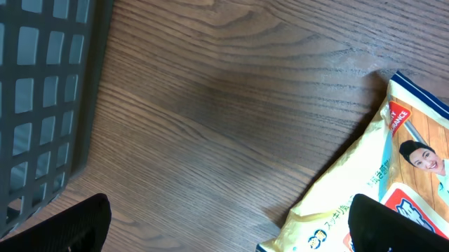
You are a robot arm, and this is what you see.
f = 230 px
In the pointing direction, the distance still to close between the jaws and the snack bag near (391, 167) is 3.1 inches.
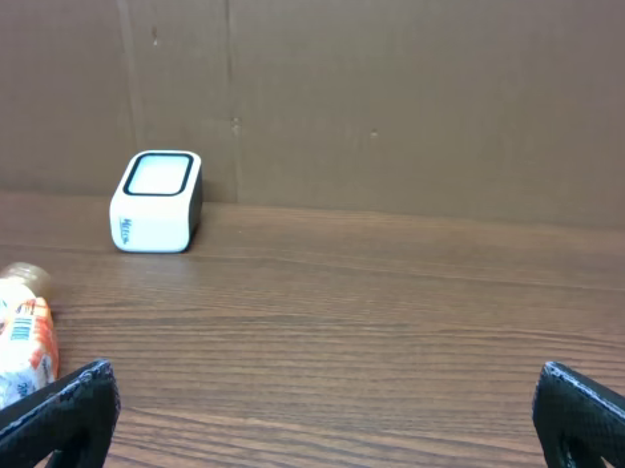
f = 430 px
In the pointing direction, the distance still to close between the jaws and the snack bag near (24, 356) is 5.8 inches.
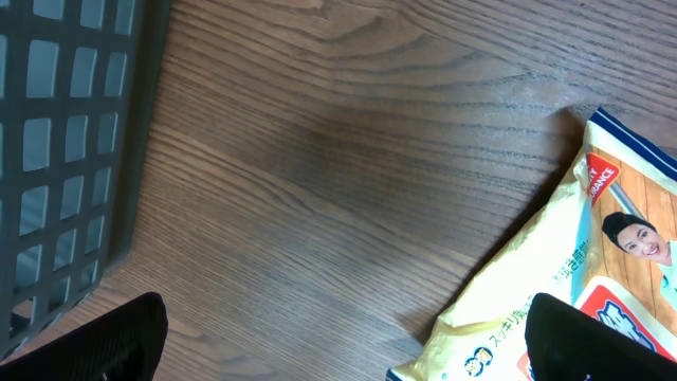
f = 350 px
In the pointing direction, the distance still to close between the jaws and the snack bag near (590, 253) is 3.1 inches.
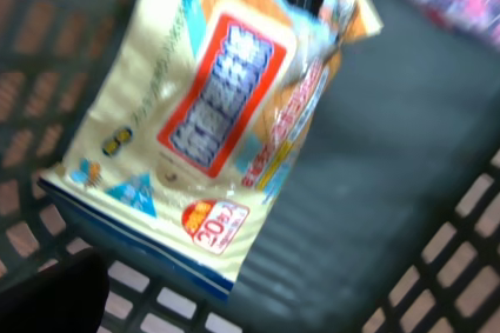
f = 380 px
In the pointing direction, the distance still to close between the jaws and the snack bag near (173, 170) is 4.5 inches.
